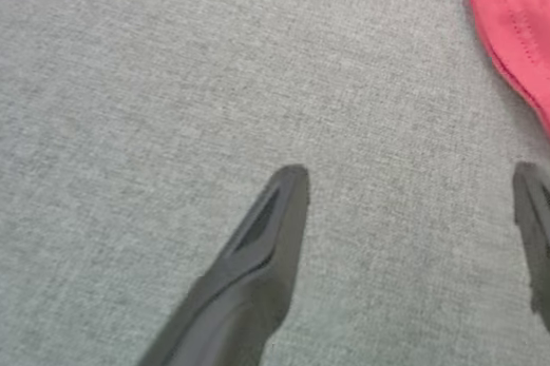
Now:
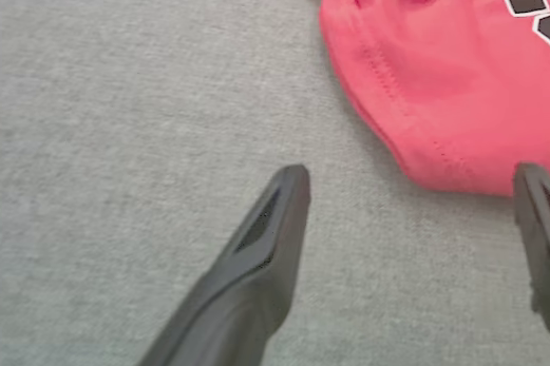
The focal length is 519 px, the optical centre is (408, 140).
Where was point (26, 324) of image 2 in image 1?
[219, 208]
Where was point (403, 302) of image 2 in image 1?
hidden
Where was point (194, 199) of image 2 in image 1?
[357, 125]
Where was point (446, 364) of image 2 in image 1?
out of view
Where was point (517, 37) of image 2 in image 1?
out of view
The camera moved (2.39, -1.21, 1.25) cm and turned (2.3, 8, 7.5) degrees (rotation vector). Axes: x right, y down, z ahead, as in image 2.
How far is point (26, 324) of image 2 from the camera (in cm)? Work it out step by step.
In image 1: (219, 208)
Lens distortion: too large to triangulate
Estimated depth: about 12.3 cm
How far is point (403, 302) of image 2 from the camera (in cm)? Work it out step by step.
In image 1: hidden, so can't triangulate
Estimated depth: about 15.1 cm
